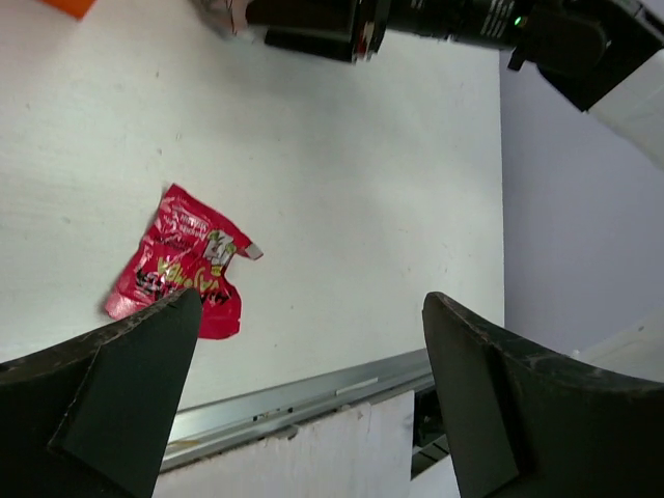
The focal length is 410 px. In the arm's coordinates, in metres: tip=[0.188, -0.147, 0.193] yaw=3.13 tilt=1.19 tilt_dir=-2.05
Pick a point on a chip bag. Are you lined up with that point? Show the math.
Chip bag: at (188, 249)
Where the gripper would land if lowered vertically: (119, 294)
Gap right in the picture: about 0.045 m
Gap up in the picture: about 0.033 m
Picture right, in the arm's axes = (cos(yaw), sin(yaw)) = (cos(3.13), sin(3.13)) = (-1.000, 0.012)
Picture up, in the arm's axes = (-sin(yaw), cos(yaw)) = (-0.012, -1.000)
Move = gap right * picture right + gap up * picture up = 0.045 * (-1.000, 0.012) + 0.033 * (-0.012, -1.000) = (-0.045, -0.032) m
New position = tip + move = (0.188, -0.147) + (-0.045, -0.032) = (0.143, -0.179) m
Distance to move = sqrt((-0.045)^2 + (-0.032)^2) = 0.055 m
Lined up (within 0.02 m)? 0.055 >= 0.02, so no
